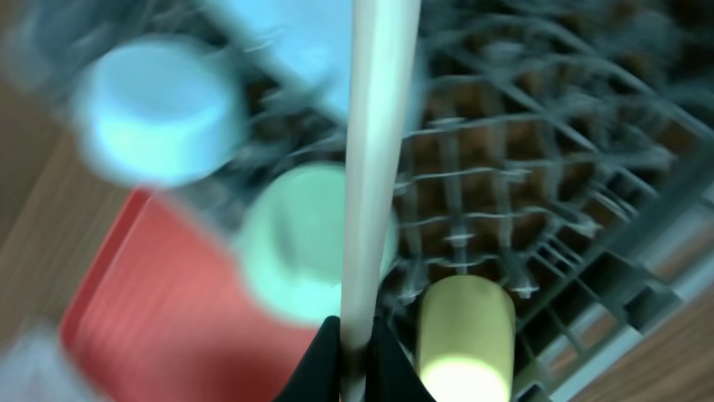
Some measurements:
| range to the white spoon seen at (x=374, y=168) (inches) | 2.3 |
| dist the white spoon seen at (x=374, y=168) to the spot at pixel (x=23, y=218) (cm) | 59.0 |
